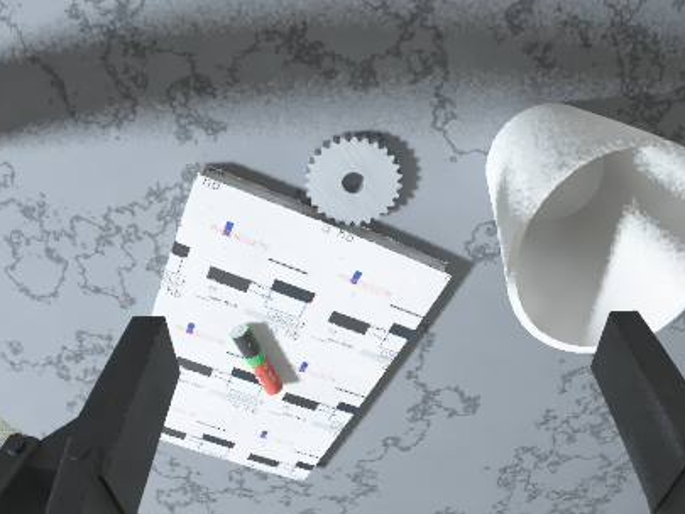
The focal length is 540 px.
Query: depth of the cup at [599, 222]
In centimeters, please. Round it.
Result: 23 centimeters
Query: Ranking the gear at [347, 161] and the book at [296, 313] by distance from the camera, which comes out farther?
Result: the book
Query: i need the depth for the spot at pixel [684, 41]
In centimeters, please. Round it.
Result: 20 centimeters
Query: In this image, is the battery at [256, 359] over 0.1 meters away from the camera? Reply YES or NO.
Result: YES
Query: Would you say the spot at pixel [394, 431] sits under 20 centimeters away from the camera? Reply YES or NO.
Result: NO
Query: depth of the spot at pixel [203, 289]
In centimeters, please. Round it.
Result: 25 centimeters
